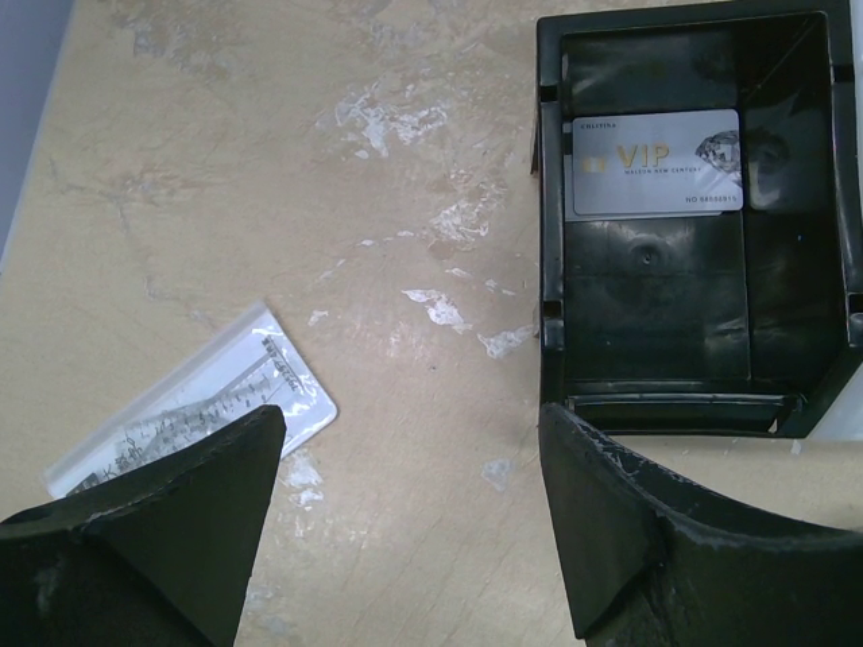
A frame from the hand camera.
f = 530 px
<question>From the camera's perspective, does the hand sit right or left of the white label at (204, 405)?</question>
<answer>Right</answer>
<question>If a person nudged the silver VIP card at (656, 162) into line with the gripper, toward which side of the image would they nudge it?</question>
<answer>Left</answer>
<question>After the gripper moves 5 inches in its pointing direction, are the fingertips beyond the point level with the white label at (204, 405)? Yes or no?</question>
<answer>Yes</answer>
<question>When the silver VIP card at (656, 162) is moved to the white label at (204, 405), is the motion up or down in the image?</question>
<answer>Down</answer>
<question>Is 3 inches forward too far, in the sense that the gripper's fingertips would go past the silver VIP card at (656, 162)? Yes or no?</question>
<answer>No</answer>
